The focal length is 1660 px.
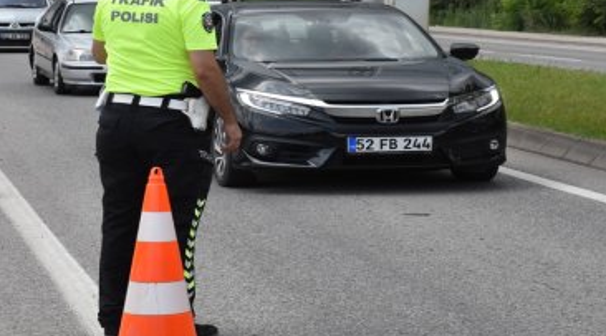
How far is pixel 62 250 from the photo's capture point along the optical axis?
365 inches

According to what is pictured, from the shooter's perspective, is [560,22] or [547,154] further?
[560,22]

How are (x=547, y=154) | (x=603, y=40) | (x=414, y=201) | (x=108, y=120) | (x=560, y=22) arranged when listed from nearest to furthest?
1. (x=108, y=120)
2. (x=414, y=201)
3. (x=547, y=154)
4. (x=603, y=40)
5. (x=560, y=22)

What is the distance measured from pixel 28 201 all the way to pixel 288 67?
7.20ft

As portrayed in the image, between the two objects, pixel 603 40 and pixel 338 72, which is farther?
pixel 603 40

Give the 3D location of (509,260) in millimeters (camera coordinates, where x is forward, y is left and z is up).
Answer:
(8871, -1099, -494)

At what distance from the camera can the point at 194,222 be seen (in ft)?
22.3

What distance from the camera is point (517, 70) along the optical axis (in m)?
24.3

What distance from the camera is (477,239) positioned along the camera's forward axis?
379 inches

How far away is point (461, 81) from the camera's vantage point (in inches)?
476

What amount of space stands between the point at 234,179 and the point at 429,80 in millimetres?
1591

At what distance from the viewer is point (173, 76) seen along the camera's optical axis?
21.5 feet

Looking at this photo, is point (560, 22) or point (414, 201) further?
point (560, 22)

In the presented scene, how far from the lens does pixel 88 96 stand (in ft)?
73.4

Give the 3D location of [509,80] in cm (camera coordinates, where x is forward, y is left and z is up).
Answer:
(2175, -270, 115)

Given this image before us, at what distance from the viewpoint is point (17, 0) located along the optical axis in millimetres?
36620

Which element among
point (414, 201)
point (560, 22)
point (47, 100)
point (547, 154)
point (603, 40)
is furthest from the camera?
point (560, 22)

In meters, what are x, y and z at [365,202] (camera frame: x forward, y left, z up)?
(11.28, -0.42, -0.24)

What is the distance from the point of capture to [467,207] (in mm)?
11040

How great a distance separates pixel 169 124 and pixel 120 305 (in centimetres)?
78

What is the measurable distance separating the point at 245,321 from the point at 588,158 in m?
6.69

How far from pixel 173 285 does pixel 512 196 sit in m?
5.54

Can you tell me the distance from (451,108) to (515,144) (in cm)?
329
